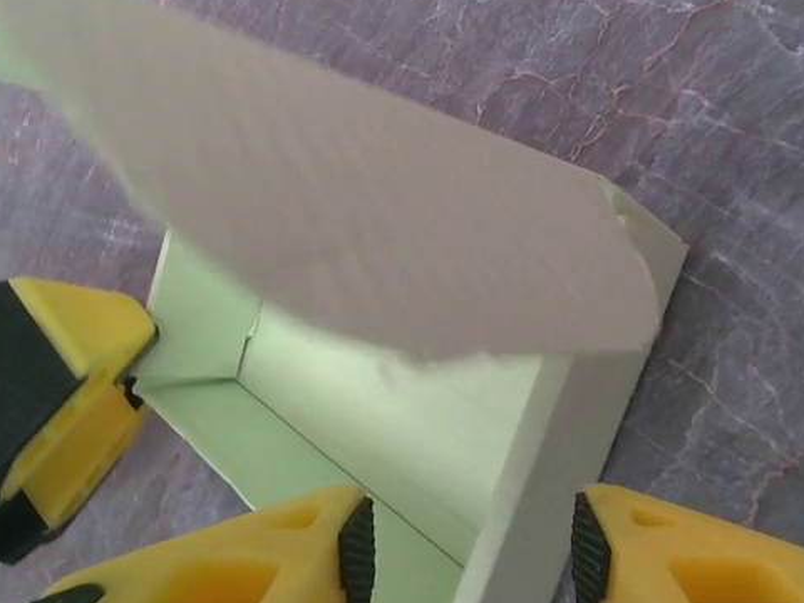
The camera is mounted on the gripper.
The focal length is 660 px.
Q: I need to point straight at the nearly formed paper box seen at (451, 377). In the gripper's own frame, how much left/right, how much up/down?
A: 0.006 m to the left, 0.036 m down
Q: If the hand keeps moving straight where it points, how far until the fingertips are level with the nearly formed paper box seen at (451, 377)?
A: 0.083 m
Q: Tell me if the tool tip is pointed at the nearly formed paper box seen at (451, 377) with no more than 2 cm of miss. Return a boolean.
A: false
